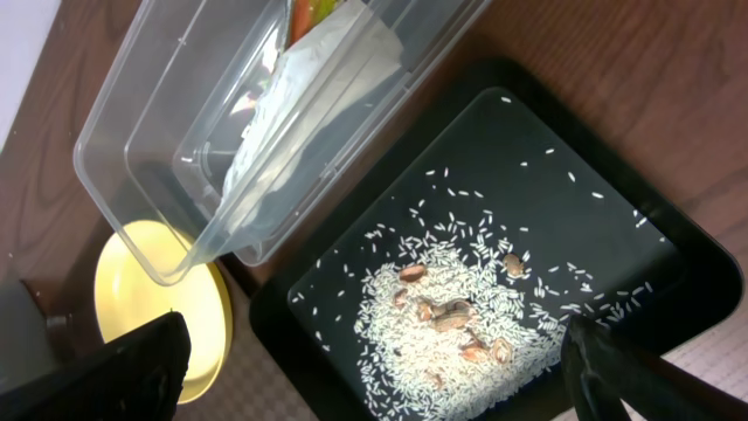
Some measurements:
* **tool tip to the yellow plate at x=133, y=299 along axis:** 10.2 inches
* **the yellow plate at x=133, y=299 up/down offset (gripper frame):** down by 7.5 inches
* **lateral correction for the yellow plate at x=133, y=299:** left by 10.2 inches
